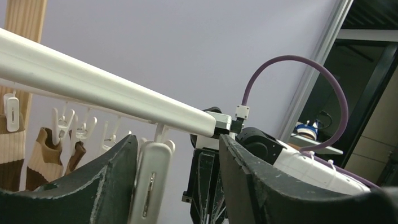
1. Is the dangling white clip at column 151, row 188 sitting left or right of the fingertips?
Left
